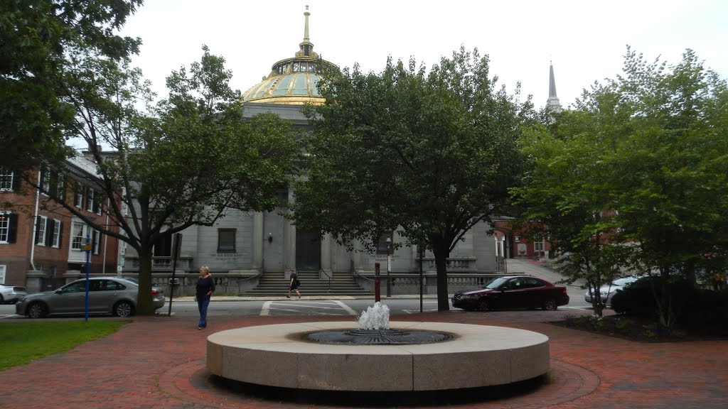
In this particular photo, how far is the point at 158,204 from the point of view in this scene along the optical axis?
2000 centimetres

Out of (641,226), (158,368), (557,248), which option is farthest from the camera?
(557,248)

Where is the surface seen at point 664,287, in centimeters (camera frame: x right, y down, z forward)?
(760, 211, 1459)

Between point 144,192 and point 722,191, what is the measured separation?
55.2ft

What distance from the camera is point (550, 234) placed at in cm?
1745

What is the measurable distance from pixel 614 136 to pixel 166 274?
90.6 feet

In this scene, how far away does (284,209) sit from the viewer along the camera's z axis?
132 ft

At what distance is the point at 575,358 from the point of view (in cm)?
1061

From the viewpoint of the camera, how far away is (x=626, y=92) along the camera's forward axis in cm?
1532

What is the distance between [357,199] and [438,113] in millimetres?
3816

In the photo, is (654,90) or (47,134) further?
(654,90)

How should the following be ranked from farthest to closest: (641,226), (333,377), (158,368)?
(641,226), (158,368), (333,377)

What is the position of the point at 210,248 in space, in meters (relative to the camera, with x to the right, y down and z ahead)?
(-10.32, 2.94, 38.81)

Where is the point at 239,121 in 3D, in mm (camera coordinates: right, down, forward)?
(-4623, -3095, 21359)

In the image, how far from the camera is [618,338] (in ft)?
44.6

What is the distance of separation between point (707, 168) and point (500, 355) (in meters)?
8.86

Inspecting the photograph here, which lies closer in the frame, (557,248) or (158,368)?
(158,368)

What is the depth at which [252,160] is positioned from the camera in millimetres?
19234

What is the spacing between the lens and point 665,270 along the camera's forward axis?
576 inches

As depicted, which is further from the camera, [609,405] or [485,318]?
[485,318]

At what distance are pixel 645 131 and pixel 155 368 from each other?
1139cm

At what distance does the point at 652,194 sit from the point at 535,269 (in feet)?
140

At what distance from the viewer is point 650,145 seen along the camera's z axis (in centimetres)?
1360
